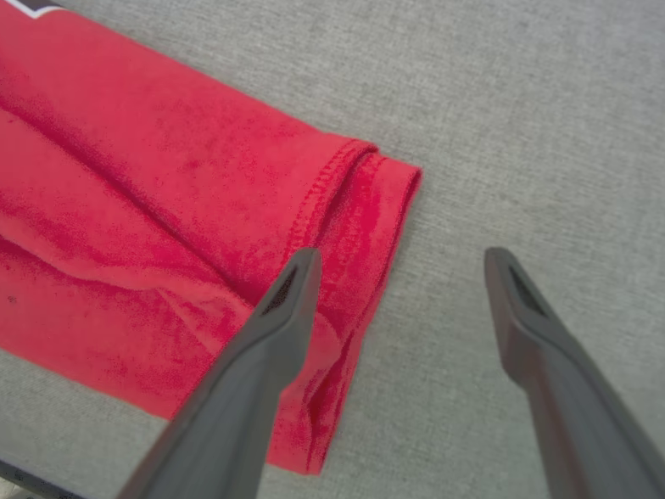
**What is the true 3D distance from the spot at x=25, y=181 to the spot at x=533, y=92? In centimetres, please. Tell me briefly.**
distance from the spot at x=25, y=181 to the spot at x=533, y=92 is roughly 18.5 cm

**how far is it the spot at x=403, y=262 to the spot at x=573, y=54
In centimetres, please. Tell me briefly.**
The Euclidean distance from the spot at x=403, y=262 to the spot at x=573, y=54 measures 10.7 cm.

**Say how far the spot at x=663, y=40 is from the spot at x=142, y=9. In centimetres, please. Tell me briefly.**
From the spot at x=663, y=40 to the spot at x=142, y=9 it is 20.9 cm.

